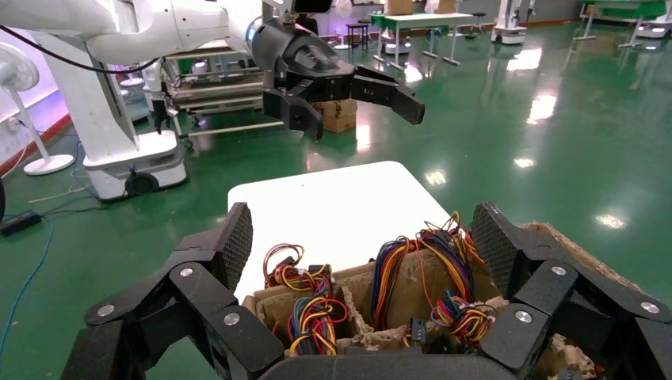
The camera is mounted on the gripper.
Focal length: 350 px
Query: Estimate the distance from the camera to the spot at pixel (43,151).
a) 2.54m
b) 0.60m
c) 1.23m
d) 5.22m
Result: a
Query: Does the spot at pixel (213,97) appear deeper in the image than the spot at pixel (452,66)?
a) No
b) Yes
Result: a
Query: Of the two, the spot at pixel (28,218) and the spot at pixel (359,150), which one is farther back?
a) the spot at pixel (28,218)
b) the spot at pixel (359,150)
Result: b
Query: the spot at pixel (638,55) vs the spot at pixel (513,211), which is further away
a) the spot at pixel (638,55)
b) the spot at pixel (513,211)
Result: a
